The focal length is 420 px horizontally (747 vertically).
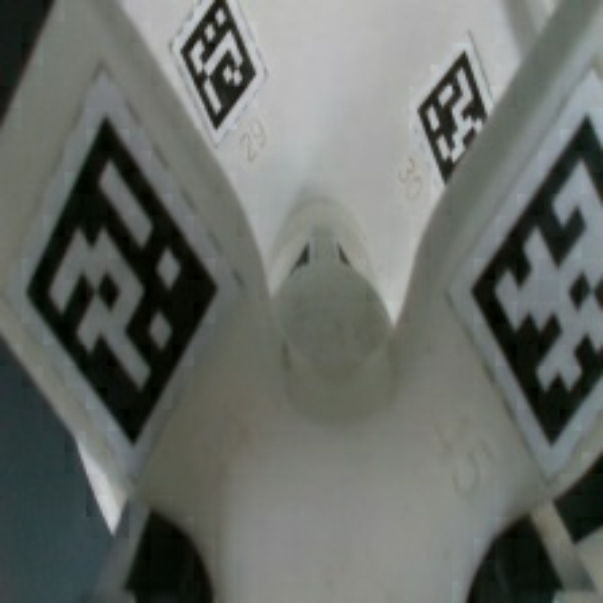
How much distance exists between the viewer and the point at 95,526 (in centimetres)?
19.8

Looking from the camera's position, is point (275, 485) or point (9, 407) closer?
point (275, 485)

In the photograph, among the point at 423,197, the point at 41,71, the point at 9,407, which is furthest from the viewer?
the point at 9,407

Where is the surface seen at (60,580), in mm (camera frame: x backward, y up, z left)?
(-204, -76, 117)

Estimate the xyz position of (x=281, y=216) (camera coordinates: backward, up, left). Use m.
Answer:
(-0.164, 0.017, 0.009)

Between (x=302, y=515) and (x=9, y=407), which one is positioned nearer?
(x=302, y=515)

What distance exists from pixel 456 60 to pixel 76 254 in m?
0.135

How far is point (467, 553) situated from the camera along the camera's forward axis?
0.066m

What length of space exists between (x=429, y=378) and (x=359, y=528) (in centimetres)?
1.7

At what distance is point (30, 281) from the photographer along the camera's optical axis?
0.057m

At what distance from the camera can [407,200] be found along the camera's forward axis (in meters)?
0.162

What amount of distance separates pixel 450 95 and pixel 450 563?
113mm

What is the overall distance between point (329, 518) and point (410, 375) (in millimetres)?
18

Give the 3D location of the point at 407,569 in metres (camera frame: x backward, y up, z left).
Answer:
(-0.066, -0.024, -0.016)

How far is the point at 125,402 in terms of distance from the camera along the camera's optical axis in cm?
6.1

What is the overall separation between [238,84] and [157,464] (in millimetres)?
108

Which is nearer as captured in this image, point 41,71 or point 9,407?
point 41,71

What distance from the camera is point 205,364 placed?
2.42 inches

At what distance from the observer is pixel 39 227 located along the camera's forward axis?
55 millimetres

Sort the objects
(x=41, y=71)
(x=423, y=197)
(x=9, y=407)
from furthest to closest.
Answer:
1. (x=9, y=407)
2. (x=423, y=197)
3. (x=41, y=71)

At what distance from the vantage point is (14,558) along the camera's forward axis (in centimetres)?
20.3

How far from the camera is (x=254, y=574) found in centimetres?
6.7

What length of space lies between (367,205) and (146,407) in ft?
0.377
